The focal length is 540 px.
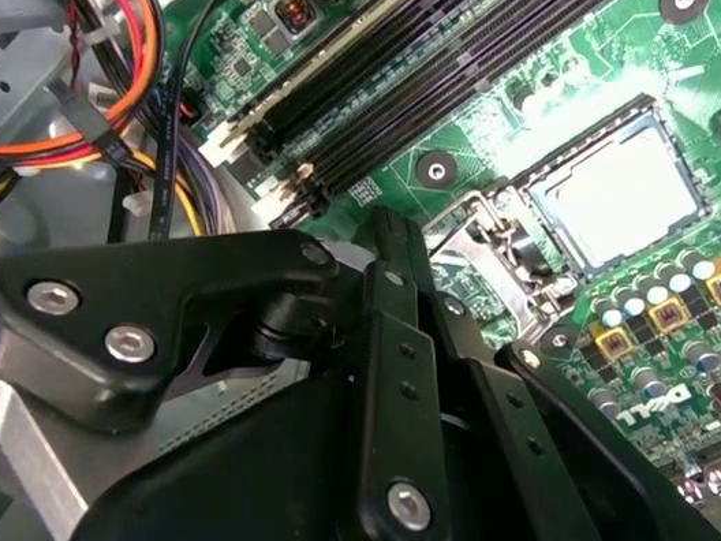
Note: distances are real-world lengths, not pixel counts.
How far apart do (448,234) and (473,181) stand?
17mm

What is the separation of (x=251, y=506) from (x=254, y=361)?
0.163 ft

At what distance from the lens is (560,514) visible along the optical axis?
74mm

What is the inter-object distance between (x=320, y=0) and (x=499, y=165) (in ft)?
0.223

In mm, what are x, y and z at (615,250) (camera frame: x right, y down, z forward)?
(78, -6, 165)

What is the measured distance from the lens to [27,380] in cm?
6.8

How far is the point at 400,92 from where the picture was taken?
5.84 inches

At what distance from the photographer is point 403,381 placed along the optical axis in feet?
0.278

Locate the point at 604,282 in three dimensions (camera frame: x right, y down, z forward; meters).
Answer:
(0.080, 0.004, 0.178)

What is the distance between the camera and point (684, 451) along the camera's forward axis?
211 millimetres

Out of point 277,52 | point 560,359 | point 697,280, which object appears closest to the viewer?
point 277,52

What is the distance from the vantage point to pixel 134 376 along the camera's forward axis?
0.068 metres

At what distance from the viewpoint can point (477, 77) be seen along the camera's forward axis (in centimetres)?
14.5

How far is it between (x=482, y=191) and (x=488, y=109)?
24mm

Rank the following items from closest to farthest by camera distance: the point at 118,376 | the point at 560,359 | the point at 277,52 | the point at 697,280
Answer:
1. the point at 118,376
2. the point at 277,52
3. the point at 697,280
4. the point at 560,359

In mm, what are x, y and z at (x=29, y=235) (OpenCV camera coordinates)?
(-118, -12, 189)

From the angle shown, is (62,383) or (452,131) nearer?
(62,383)

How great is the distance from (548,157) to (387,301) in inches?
3.16

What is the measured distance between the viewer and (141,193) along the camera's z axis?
166 millimetres

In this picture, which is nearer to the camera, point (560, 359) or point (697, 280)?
point (697, 280)

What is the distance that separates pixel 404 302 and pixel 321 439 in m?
0.043

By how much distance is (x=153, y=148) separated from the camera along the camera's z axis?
153 mm

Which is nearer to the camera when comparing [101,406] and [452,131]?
[101,406]
